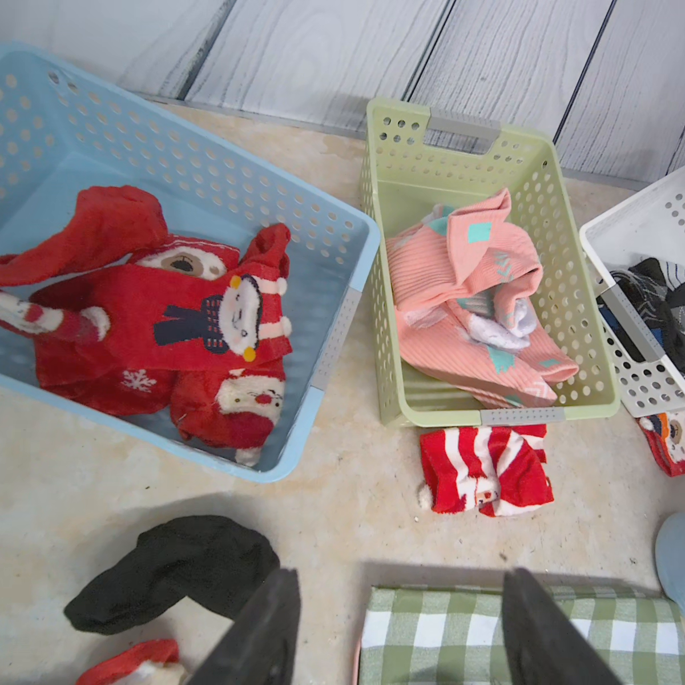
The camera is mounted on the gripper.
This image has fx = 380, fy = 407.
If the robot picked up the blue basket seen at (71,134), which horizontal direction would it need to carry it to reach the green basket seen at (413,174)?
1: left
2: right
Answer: 2
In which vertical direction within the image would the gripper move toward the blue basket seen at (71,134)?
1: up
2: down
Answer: 1
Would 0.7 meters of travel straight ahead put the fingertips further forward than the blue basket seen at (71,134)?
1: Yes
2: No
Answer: 1
